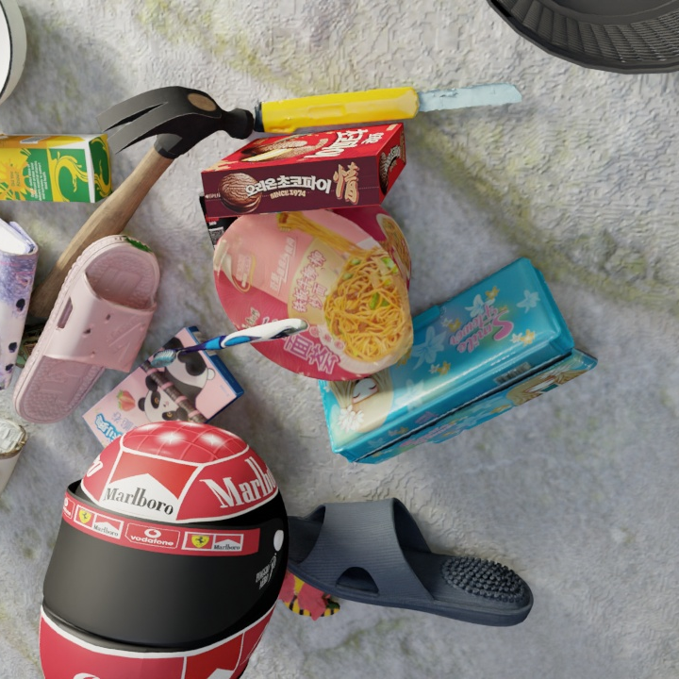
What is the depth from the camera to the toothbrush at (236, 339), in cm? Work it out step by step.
Opposite edges: (146, 362), (307, 322)
Real size parallel to the image plane ≈ 15.2 cm
Apparent size = √((307 - 146)² + (362 - 322)²) = 166 px
Focal length ≈ 870 px
Depth = focal length × real size / apparent size = 870 × 15.2 / 166 = 79.7 cm
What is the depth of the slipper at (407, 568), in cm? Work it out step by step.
Opposite edges: (289, 541), (529, 586)
Real size parallel to the image plane ≈ 23.9 cm
Apparent size = √((529 - 289)² + (586 - 541)²) = 244 px
Depth = focal length × real size / apparent size = 870 × 23.9 / 244 = 85.2 cm
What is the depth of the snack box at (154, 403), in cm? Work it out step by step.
Opposite edges: (101, 444), (218, 355)
Real size parallel to the image plane ≈ 15.0 cm
Apparent size = √((218 - 101)² + (444 - 355)²) = 147 px
Depth = focal length × real size / apparent size = 870 × 15.0 / 147 = 88.8 cm
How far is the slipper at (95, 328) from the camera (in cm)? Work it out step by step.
Opposite edges: (135, 239), (49, 423)
Real size parallel to the image plane ≈ 20.2 cm
Apparent size = √((135 - 49)² + (423 - 239)²) = 203 px
Depth = focal length × real size / apparent size = 870 × 20.2 / 203 = 86.6 cm
